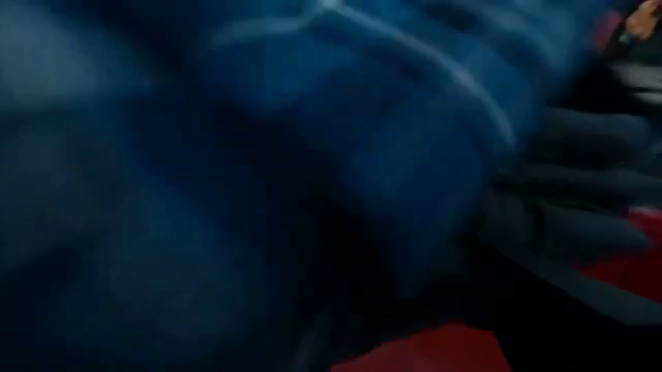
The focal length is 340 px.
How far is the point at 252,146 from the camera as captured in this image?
6.4cm

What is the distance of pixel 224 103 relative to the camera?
65 millimetres

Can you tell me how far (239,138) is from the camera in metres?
0.064

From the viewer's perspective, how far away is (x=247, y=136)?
0.064m

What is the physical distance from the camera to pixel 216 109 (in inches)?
2.54

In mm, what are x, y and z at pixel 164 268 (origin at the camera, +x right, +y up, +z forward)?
(-27, -13, 54)

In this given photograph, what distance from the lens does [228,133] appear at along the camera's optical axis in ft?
0.211

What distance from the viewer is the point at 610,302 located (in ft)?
0.206

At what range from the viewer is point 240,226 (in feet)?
0.198

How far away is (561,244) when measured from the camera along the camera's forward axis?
0.099 metres

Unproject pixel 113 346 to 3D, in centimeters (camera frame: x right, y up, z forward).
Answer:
(-3.2, -2.3, 4.9)
